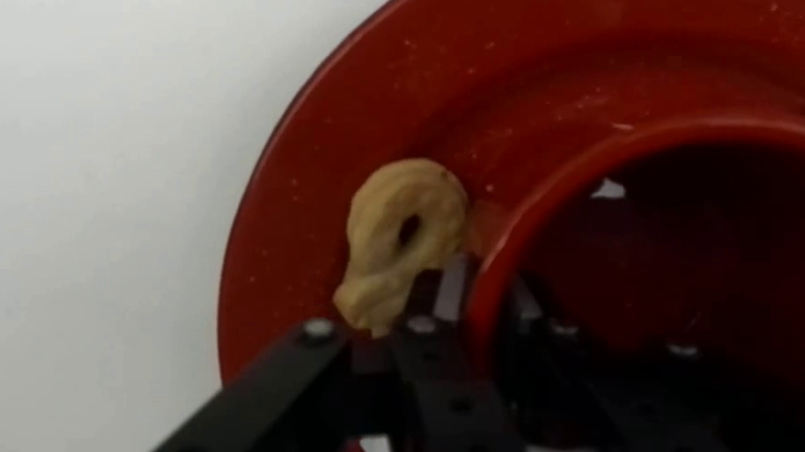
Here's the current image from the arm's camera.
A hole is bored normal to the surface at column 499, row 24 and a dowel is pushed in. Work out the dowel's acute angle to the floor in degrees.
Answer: around 75°
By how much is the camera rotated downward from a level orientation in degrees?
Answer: around 75°
